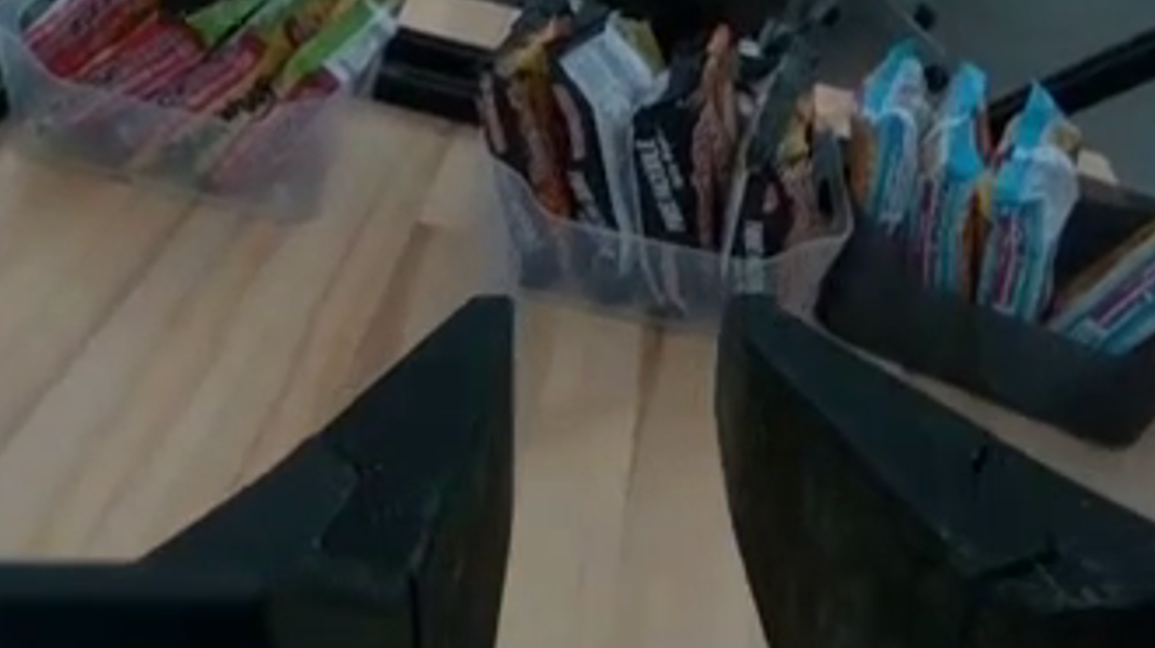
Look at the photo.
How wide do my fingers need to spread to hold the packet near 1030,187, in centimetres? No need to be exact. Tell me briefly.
It's about 4cm across.

